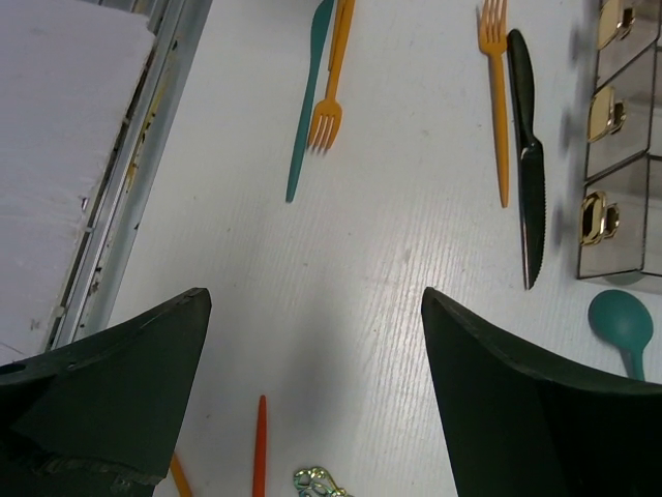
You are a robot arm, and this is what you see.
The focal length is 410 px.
The straight-line distance between pixel <48, 26> and the bare table located at <312, 312> is 32.8 cm.
From the viewpoint of this photo, the bare table located at <312, 312> is 30.6 cm away.
The depth at pixel <48, 26> is 33.9 cm.
From the viewpoint of this photo, pixel <61, 107> is 32.7 cm away.
Between pixel <557, 205> and pixel <168, 454>, the lens is nearest to pixel <168, 454>.
